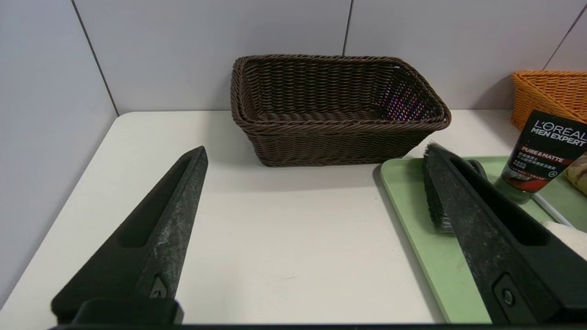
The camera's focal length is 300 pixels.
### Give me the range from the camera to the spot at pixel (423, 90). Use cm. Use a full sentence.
The estimated depth of the spot at pixel (423, 90) from the camera is 45.2 centimeters.

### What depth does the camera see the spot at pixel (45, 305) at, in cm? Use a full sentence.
Relative to the camera, the spot at pixel (45, 305) sits at a depth of 28.8 centimeters.

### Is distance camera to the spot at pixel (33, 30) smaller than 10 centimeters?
no

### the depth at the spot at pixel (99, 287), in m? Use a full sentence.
The spot at pixel (99, 287) has a depth from the camera of 0.062 meters.

